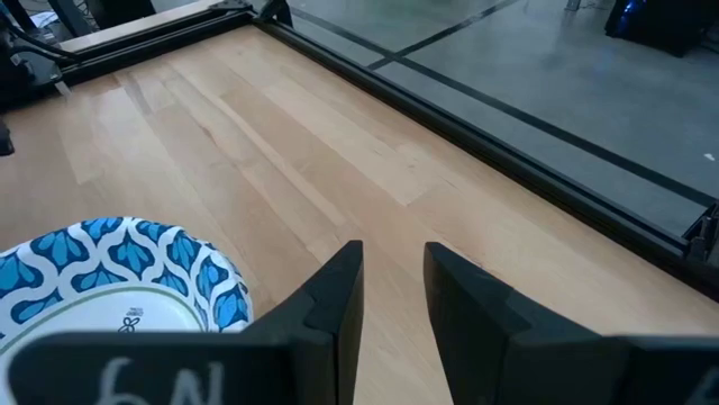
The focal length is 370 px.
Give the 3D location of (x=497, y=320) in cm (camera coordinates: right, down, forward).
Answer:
(2.4, 2.0, 6.3)

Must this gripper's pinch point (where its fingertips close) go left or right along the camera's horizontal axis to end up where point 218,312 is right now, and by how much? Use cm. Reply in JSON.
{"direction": "left", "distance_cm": 7.8}

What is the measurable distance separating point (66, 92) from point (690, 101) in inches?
111.41

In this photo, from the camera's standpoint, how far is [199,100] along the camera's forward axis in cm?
50.2

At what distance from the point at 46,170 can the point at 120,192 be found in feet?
0.379

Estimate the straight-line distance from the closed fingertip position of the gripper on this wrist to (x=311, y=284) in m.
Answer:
0.038

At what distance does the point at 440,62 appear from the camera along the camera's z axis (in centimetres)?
256.5

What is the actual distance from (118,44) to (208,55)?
0.521 ft

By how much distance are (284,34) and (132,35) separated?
0.270m

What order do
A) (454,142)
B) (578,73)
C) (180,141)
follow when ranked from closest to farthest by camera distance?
(454,142)
(180,141)
(578,73)

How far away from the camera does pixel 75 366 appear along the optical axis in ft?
0.115

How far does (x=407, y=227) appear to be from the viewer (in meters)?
0.329

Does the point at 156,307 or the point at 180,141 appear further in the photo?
the point at 180,141

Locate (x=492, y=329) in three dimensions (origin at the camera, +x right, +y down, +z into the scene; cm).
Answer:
(2.3, 2.1, 6.2)

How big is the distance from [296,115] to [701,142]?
2.274 meters

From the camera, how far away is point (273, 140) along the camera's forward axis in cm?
42.9

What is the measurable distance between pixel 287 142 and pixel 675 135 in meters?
2.267

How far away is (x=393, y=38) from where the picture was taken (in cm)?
289.5

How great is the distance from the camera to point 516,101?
2.172 m

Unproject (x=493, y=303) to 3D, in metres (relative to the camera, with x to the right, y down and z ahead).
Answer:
(0.025, 0.019, 0.069)

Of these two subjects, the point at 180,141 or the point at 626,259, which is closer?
the point at 626,259

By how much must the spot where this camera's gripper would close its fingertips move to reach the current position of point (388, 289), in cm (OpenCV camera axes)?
(1.3, 4.9, 17.9)

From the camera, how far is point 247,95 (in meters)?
0.504

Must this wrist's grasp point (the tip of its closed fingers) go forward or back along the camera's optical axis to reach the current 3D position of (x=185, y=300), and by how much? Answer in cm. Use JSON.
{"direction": "forward", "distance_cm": 9.1}

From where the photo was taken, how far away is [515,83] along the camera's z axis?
7.597ft

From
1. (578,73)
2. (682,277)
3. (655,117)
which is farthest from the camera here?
(578,73)

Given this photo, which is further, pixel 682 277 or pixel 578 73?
pixel 578 73
